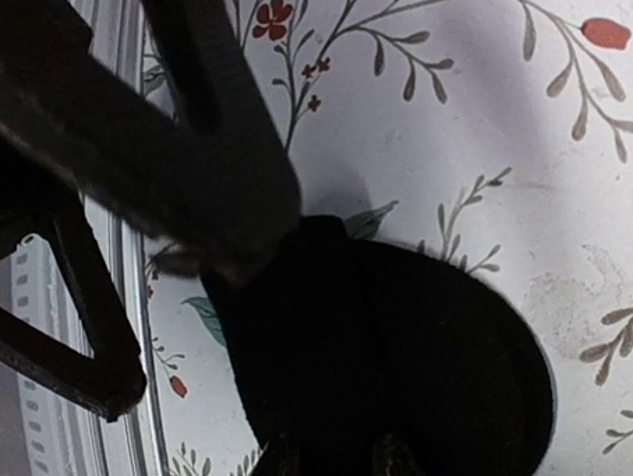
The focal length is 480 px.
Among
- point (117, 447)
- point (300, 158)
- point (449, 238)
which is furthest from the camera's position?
point (117, 447)

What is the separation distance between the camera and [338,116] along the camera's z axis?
120mm

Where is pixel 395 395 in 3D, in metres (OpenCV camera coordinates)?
(0.017, 0.034, 0.097)

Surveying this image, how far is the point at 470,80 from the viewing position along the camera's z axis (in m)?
0.100

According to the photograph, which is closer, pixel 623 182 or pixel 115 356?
pixel 623 182

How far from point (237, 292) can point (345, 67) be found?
64 mm

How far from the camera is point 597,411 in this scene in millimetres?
80

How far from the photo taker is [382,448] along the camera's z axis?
8.3 centimetres

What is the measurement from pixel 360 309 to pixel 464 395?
0.098 ft

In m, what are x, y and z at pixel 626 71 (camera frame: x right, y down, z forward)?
(0.065, -0.034, 0.080)

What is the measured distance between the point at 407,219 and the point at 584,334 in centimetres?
4.7

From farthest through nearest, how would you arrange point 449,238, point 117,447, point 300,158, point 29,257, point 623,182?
point 29,257, point 117,447, point 300,158, point 449,238, point 623,182

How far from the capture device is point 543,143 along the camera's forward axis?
91mm

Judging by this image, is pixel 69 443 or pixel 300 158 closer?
pixel 300 158

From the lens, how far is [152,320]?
0.510ft

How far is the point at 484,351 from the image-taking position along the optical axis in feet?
0.297

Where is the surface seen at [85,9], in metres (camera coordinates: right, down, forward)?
(-0.124, -0.119, 0.212)

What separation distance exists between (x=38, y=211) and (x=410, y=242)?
101 mm

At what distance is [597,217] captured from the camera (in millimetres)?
84

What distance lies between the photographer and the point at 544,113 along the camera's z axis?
91 millimetres

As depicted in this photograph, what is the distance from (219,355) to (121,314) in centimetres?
3.3

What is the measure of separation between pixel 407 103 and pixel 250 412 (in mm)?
81

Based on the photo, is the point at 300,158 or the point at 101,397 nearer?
the point at 101,397
